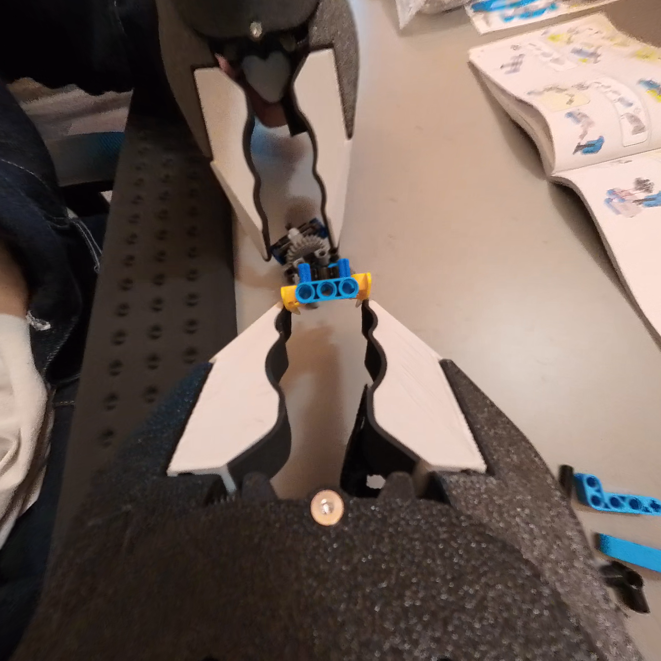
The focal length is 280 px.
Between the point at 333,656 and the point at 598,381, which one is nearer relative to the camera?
the point at 333,656

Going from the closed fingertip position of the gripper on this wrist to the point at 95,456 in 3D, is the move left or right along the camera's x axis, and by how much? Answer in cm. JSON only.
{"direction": "left", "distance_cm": 13.4}

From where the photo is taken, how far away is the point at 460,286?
19.6 centimetres

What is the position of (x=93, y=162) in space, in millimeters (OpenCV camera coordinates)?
(-291, -205, 339)

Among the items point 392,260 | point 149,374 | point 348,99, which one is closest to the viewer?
point 348,99

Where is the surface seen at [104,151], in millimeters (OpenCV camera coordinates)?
(-281, -222, 344)

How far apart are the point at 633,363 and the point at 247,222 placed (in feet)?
0.811

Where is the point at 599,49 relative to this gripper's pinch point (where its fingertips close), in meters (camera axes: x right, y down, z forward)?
(0.242, -0.237, 0.097)

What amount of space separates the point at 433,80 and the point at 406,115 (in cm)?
5.6

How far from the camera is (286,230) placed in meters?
0.238

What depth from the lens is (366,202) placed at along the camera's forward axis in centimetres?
23.6

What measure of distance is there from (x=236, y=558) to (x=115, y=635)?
17 mm

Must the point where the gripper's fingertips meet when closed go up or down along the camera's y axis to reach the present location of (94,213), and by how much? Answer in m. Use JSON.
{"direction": "up", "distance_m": 0.141}

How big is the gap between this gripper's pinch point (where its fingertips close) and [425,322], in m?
0.076

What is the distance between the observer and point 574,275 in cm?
18.6

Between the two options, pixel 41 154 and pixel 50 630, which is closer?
pixel 50 630

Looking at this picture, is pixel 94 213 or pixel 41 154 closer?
pixel 41 154

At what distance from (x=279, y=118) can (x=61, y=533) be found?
0.282m

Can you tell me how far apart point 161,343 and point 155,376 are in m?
0.023

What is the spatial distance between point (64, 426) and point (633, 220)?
451 millimetres

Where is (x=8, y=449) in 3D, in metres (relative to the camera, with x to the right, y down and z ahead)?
(-0.239, 0.088, 0.206)

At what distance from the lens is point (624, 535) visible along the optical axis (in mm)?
135

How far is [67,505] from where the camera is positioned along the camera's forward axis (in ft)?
0.495

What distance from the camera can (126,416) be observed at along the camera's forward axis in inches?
6.61

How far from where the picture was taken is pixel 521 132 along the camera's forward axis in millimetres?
239

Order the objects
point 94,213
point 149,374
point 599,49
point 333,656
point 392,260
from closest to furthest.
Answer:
point 333,656, point 149,374, point 392,260, point 599,49, point 94,213

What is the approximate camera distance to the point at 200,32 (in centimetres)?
13.5
